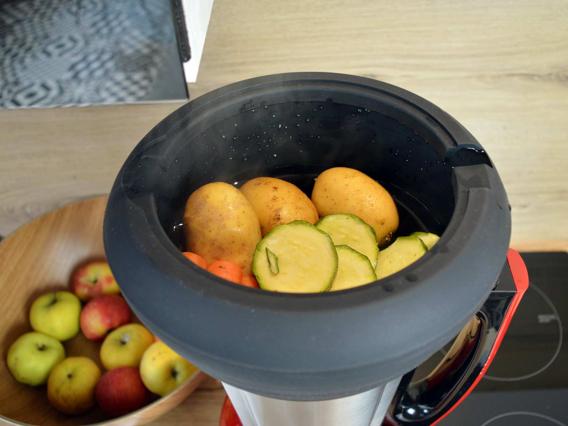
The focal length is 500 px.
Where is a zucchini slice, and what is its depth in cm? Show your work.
Location: (295, 259)
Endpoints: (252, 261), (337, 257)
Span in the image = √((337 - 252)² + (261 - 257)²) = 85 px
Physical span ≈ 5.5 cm
Distance = focal length × physical span / span in the image = 500 × 5.5 / 85 = 32.4 cm
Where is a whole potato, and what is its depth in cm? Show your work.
Location: (221, 225)
Endpoints: (197, 189), (251, 273)
Span in the image = √((251 - 197)² + (273 - 189)²) = 100 px
Physical span ≈ 7.3 cm
Distance = focal length × physical span / span in the image = 500 × 7.3 / 100 = 36.5 cm
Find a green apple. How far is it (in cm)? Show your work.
Location: (34, 357)
Endpoints: (12, 373), (58, 340)
Span in the image = √((58 - 12)² + (373 - 340)²) = 57 px
Physical span ≈ 6.2 cm
Distance = focal length × physical span / span in the image = 500 × 6.2 / 57 = 54.4 cm
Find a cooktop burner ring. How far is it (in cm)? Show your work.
Location: (556, 351)
Endpoints: (517, 380), (554, 304)
Span in the image = √((554 - 517)² + (380 - 304)²) = 85 px
Physical span ≈ 11.2 cm
Distance = focal length × physical span / span in the image = 500 × 11.2 / 85 = 65.9 cm
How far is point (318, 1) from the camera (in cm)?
51.5
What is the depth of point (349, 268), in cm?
34.2
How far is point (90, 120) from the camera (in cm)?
59.8
